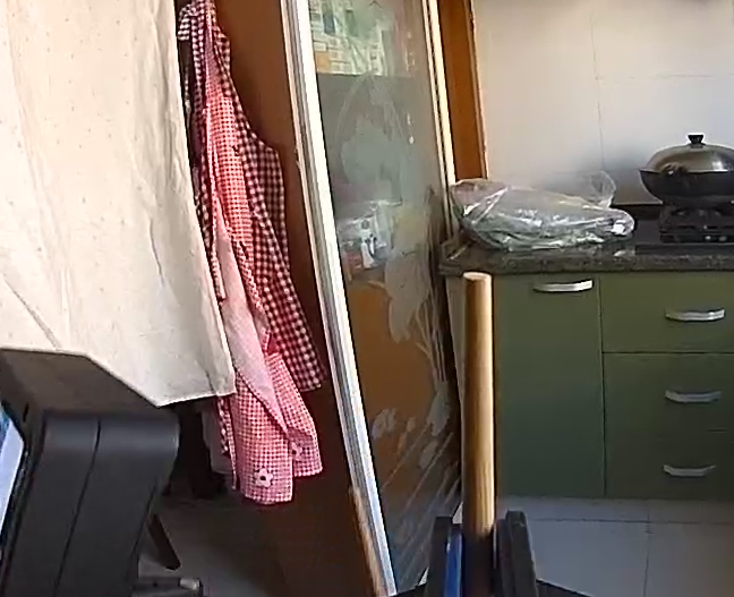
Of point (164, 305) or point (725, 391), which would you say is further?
point (725, 391)

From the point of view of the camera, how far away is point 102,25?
46.19 inches

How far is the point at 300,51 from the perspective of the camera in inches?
46.58

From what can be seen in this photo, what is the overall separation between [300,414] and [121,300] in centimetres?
41.4

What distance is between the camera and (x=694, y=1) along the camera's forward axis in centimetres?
184.4

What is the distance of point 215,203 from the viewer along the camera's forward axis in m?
1.283

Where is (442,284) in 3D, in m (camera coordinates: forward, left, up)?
(1.914, -0.206, 0.038)

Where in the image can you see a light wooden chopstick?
[477, 443]

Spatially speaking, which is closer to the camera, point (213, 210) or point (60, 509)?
point (60, 509)

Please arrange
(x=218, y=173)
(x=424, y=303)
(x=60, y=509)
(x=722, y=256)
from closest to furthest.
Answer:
(x=60, y=509)
(x=218, y=173)
(x=722, y=256)
(x=424, y=303)

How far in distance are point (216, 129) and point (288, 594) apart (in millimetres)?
1143

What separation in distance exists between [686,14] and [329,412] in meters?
1.603

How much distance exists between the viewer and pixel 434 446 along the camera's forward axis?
1.804 meters

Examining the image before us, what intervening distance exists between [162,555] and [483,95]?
1.758 m

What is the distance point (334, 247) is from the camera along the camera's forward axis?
1.283 m

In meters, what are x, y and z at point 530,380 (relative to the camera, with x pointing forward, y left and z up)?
(1.821, -0.436, -0.216)

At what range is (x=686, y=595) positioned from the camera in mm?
1486

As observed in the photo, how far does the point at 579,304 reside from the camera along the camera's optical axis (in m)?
1.701
